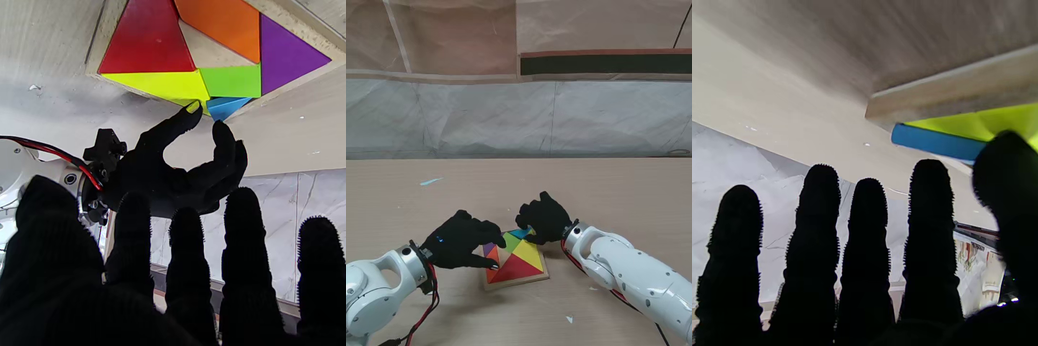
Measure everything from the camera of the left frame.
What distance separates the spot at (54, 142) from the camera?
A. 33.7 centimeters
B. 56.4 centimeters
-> B
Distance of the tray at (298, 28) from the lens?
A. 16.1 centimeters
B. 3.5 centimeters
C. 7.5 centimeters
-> A
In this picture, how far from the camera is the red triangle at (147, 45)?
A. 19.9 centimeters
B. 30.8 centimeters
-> A
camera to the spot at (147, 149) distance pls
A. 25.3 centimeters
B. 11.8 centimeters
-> A
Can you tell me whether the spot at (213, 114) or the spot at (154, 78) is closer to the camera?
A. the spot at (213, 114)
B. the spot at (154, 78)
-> B
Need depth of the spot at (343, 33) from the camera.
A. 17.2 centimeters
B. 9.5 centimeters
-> A
